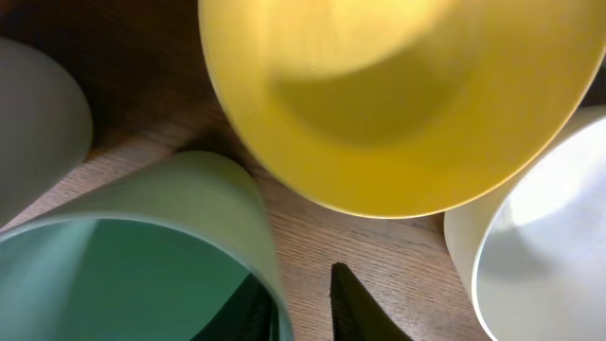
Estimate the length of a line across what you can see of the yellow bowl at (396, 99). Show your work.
Real size ≈ 10.9 cm
Edges: (224, 108), (574, 108)
Size in pixels = 574 - 224 = 350 px
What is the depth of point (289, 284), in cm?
16.9
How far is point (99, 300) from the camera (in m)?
0.109
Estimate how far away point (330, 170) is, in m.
0.121
